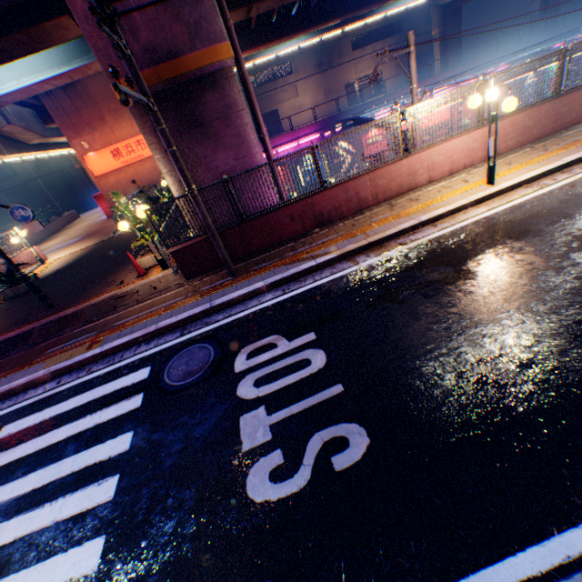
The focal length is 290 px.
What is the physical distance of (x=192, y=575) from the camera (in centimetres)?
294

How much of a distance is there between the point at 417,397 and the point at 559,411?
1394mm

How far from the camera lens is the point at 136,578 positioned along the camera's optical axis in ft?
10.0

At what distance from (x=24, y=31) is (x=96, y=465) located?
44.2 feet

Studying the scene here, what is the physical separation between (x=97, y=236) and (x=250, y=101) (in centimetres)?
1564

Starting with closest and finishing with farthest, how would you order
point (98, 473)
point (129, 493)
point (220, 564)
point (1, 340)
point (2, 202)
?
point (220, 564) < point (129, 493) < point (98, 473) < point (1, 340) < point (2, 202)

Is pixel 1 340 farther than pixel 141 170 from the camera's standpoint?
No

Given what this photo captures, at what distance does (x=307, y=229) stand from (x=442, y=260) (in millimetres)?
3969

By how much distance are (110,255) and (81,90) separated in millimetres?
15222

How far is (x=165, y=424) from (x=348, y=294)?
406 centimetres

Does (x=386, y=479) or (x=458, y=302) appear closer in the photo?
(x=386, y=479)

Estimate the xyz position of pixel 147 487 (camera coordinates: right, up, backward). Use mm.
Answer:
(-1903, -2616, -3867)

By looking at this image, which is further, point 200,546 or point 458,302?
point 458,302

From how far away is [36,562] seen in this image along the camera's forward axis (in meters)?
3.52

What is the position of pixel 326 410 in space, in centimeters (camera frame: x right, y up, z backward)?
(49, -164, -398)

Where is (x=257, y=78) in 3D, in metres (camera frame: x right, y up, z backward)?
(-4.96, 31.74, -43.50)

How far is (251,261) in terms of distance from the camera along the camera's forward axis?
331 inches

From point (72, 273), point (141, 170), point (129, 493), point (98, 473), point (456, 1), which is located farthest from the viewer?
point (456, 1)

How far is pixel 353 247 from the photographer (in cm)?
716

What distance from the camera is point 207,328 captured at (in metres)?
6.60

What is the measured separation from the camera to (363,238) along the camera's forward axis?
7.39 meters

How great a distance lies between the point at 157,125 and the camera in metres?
6.00

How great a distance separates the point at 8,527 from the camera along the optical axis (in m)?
4.02
